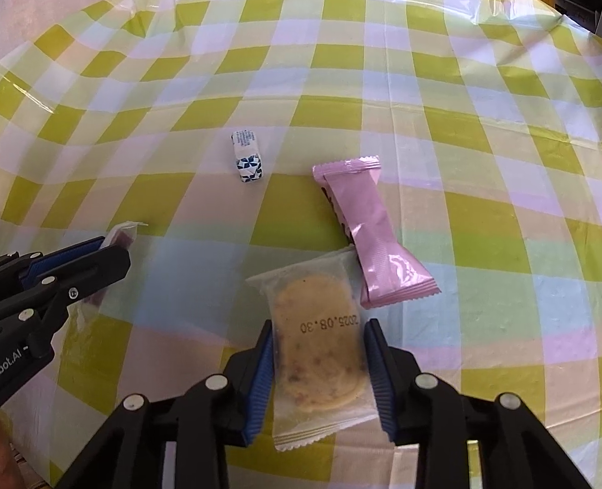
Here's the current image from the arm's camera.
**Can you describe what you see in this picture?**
Several small wrapped snacks lie on a shiny checkered tablecloth, with black gripper jaws at the bottom and part of another black gripper at the left.

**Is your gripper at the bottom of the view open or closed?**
It is open, with its two jaws apart.

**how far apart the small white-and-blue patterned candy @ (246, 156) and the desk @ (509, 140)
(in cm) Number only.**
22.8

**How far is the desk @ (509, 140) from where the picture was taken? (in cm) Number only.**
19.7

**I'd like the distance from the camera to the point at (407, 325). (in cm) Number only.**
12.6

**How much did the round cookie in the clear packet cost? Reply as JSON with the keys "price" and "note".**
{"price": null, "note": "I can't tell the price from the photo."}

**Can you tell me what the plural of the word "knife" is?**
The plural of "knife" is "knives".

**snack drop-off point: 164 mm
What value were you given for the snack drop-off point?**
164 mm

